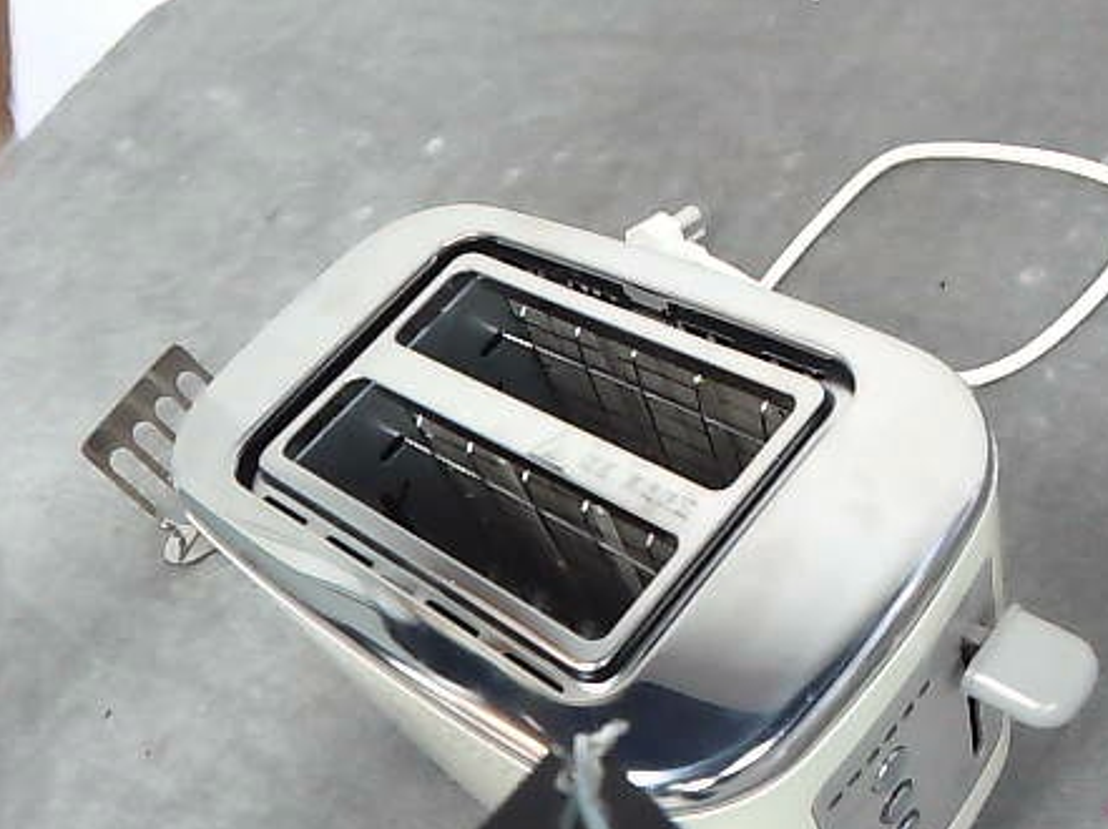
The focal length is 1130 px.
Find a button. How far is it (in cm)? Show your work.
Location: (1028, 666)
Endpoints: (1010, 718), (1056, 626)
Size in pixels = √((1056 − 1010)² + (718 − 626)²) = 103 px
Physical size ≈ 2.8 cm
Distance = focal length × physical size / size in pixels = 1130 × 2.8 / 103 = 30.7 cm
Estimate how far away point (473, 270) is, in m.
0.380
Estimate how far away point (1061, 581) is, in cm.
45.5
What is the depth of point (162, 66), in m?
0.969
